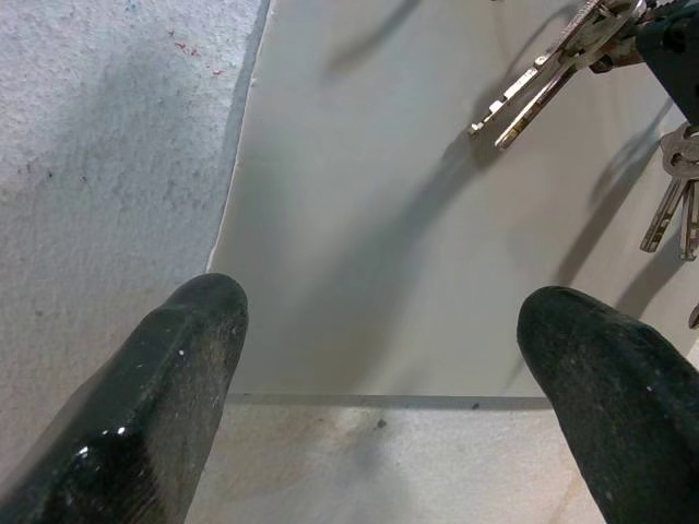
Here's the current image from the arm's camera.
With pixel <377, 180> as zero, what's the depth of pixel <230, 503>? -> 4.3 centimetres
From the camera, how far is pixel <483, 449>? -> 25.8 centimetres
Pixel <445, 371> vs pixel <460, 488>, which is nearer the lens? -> pixel <445, 371>
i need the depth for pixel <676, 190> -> 18.8 centimetres
